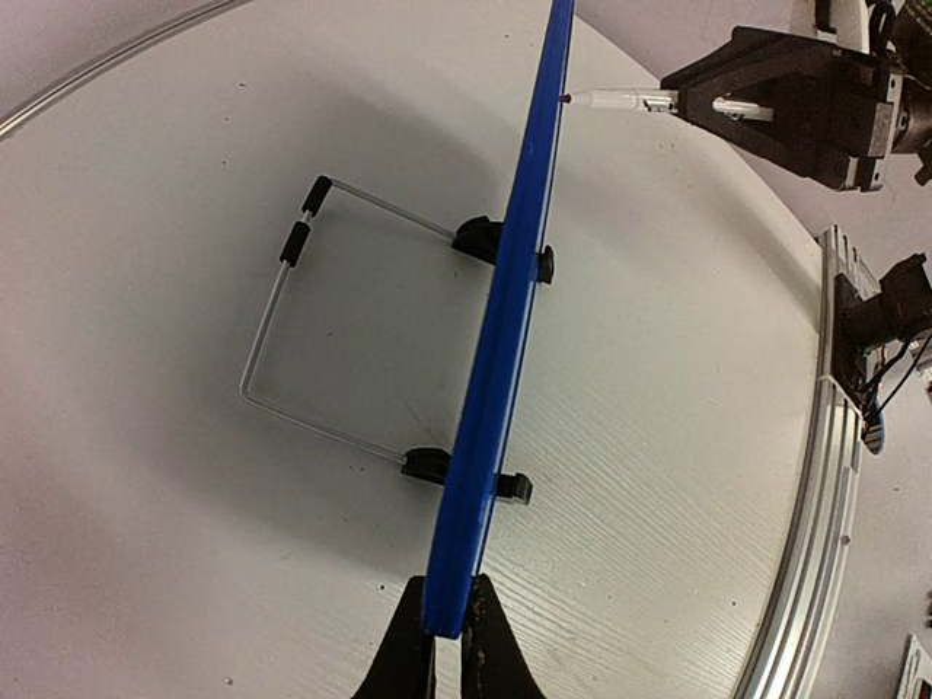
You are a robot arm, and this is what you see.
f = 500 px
measured depth of the marker ... 0.17 m
end effector line-up move for the marker ... right: 0.07 m / up: 0.10 m
